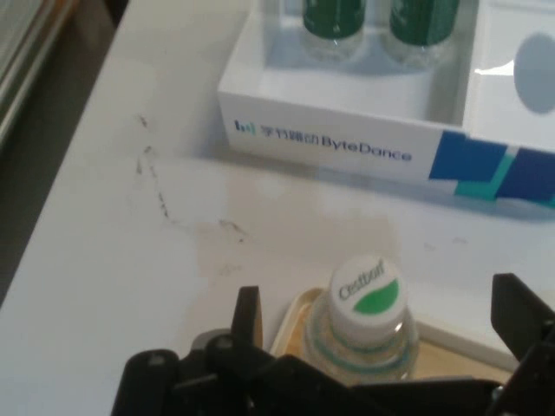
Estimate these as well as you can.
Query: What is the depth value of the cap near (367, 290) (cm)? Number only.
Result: 21.2
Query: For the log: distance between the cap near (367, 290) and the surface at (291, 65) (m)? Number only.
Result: 0.379
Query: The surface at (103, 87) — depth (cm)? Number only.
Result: 54.9
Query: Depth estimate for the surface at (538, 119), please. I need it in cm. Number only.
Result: 39.9
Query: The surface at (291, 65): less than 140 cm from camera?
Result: yes
